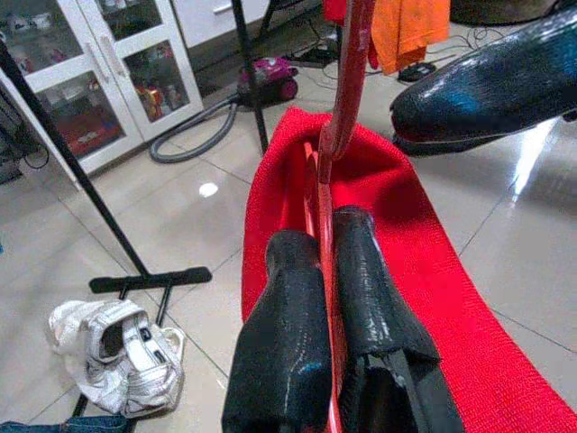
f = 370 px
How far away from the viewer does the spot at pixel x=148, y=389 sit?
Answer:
around 30.7 in
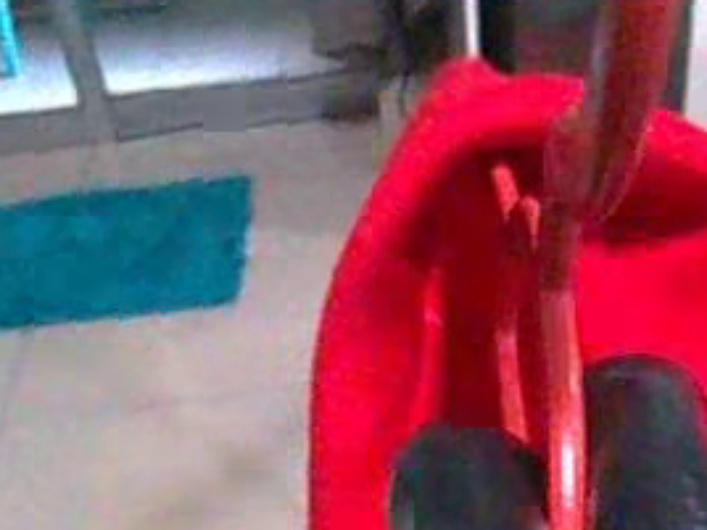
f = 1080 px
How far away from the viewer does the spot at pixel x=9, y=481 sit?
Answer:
around 46.7 in
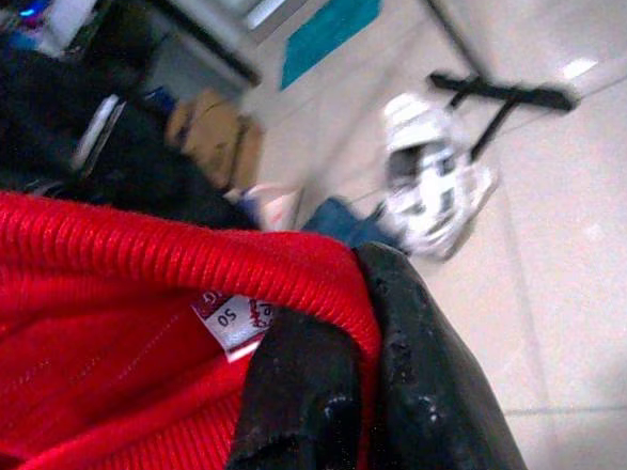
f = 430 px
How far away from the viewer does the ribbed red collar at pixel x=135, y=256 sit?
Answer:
around 2.3 in
